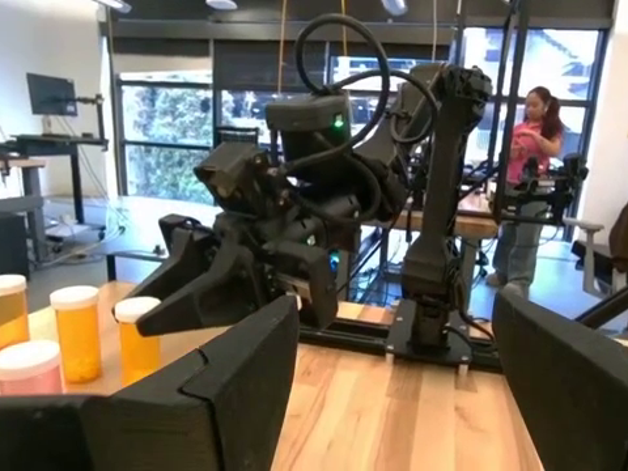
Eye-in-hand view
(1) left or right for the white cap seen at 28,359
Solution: Left
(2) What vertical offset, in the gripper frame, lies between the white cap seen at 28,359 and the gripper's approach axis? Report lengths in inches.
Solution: Down: 2.6 inches
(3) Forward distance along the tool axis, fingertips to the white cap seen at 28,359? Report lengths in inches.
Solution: 2.8 inches
